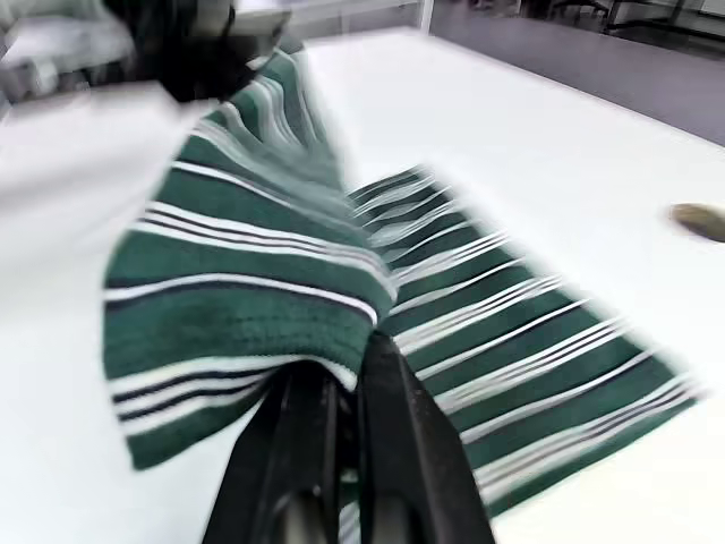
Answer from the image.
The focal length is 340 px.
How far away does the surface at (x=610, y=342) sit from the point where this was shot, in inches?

7.0 in.

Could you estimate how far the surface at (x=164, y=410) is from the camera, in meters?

0.068 m.

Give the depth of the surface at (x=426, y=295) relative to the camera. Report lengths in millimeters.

209 mm.

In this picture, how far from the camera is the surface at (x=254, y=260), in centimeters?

8.6 cm.

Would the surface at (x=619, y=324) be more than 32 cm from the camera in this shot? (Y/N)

N.

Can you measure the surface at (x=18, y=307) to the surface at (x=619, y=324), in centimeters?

39.1 cm.

